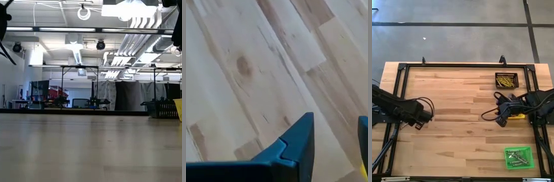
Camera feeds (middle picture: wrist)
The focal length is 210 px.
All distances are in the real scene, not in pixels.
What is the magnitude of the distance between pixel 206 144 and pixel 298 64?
0.562 ft

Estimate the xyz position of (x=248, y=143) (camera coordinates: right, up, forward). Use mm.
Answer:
(-37, -72, 303)

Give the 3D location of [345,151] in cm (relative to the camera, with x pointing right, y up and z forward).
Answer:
(8.7, -7.8, 26.0)

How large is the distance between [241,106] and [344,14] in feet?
0.652

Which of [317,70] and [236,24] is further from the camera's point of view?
[236,24]

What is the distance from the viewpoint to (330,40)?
0.946 feet

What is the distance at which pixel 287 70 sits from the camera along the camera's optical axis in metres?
0.302

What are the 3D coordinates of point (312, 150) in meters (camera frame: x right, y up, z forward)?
(0.015, -0.026, 0.091)

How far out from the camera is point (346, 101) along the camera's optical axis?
0.269m

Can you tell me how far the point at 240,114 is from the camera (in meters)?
0.313

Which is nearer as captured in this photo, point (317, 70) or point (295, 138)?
point (295, 138)

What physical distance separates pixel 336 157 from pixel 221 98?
0.183 m

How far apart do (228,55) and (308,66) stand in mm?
124

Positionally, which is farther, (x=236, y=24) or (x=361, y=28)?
(x=236, y=24)

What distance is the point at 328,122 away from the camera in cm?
27.2

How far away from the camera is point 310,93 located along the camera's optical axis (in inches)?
11.26

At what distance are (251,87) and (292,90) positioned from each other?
6.1cm

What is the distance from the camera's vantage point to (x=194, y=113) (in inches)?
13.24

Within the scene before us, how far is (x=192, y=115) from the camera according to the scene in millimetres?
337

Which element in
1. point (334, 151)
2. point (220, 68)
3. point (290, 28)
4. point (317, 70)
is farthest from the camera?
point (220, 68)

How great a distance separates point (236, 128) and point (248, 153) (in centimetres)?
3.9

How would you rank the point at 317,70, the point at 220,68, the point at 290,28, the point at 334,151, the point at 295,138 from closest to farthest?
the point at 295,138
the point at 334,151
the point at 317,70
the point at 290,28
the point at 220,68

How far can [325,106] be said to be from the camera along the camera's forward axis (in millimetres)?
276
